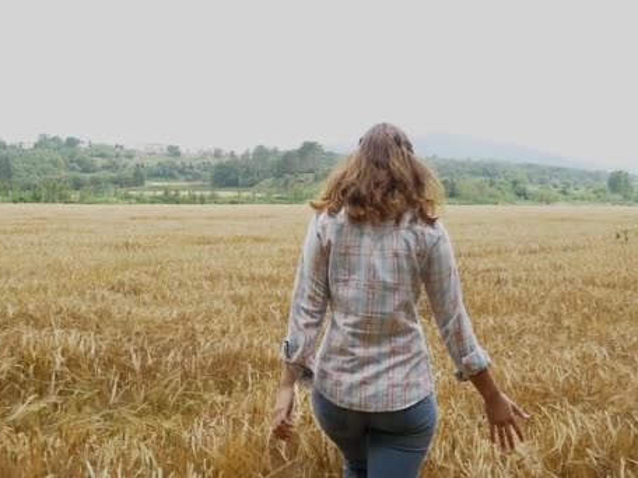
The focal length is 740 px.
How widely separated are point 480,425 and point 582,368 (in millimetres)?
1714

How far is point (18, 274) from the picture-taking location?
13.4 meters

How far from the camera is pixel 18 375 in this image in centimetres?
557

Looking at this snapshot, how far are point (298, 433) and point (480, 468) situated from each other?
996mm

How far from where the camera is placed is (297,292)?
2.89 metres

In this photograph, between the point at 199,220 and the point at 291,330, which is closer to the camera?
the point at 291,330

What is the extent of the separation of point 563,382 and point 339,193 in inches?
133

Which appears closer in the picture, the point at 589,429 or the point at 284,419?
the point at 284,419

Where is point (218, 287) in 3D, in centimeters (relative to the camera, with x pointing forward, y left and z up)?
(1158, 156, -75)

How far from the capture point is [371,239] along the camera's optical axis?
8.81ft

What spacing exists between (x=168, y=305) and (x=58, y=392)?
428 centimetres

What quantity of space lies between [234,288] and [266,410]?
7.10 meters

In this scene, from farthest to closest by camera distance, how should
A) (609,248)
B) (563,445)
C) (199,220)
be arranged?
1. (199,220)
2. (609,248)
3. (563,445)

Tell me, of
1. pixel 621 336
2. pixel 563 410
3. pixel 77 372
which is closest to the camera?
pixel 563 410

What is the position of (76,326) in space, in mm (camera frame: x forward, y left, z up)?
(7720, 2523, -909)

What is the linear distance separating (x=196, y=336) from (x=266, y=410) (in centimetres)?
261

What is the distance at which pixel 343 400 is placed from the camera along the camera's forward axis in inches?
108

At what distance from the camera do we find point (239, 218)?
46.4 meters

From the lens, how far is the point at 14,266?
1488cm

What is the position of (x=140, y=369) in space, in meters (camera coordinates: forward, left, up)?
(5.82, 1.40, -1.03)

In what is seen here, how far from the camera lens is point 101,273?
13876 mm

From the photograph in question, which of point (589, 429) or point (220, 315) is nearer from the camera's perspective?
point (589, 429)

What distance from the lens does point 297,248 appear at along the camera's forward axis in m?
21.0
